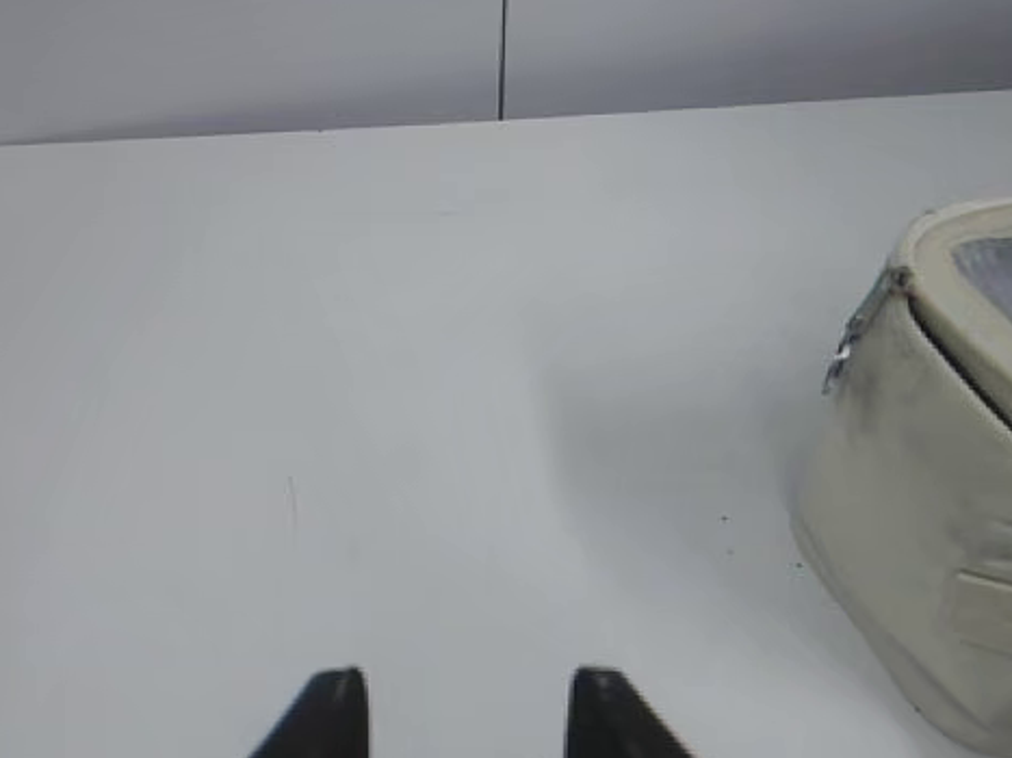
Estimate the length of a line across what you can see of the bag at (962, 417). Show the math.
Actual size ~ 19.4 cm
Endpoints: (962, 204), (962, 743)
Size in the image = 743 - 204 = 539 px
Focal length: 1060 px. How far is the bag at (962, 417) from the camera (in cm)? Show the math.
Distance from the camera = focal length * actual size / size in the image = 1060 * 19.4 / 539 = 38.2 cm
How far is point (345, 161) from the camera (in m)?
0.674
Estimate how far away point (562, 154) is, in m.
0.678
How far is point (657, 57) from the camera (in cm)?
74.9
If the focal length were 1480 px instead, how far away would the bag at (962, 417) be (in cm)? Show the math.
Distance from the camera = focal length * actual size / size in the image = 1480 * 19.4 / 539 = 53.3 cm
